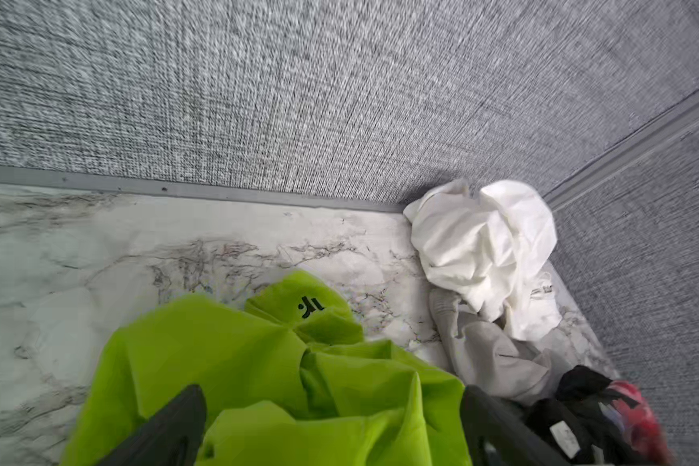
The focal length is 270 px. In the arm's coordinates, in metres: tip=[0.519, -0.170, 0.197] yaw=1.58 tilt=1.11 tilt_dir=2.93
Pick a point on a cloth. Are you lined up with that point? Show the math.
Cloth: at (485, 242)
Where the gripper would land if it went straight down: (244, 426)
Error right in the picture: about 0.251 m
Error up in the picture: about 0.181 m
Picture right, in the arm's axes = (cos(yaw), sin(yaw)) = (cos(1.58), sin(1.58)) = (-0.009, 1.000)
Picture up, in the arm's axes = (-sin(yaw), cos(yaw)) = (-1.000, -0.009)
Move = error right * picture right + error up * picture up = 0.251 * (-0.009, 1.000) + 0.181 * (-1.000, -0.009) = (-0.183, 0.249) m
Goal = tip + move = (0.519, -0.170) + (-0.183, 0.249) = (0.336, 0.079) m
Distance to move = sqrt((-0.183)^2 + 0.249^2) = 0.309 m
Lined up (within 0.02 m)? 0.309 >= 0.02, so no
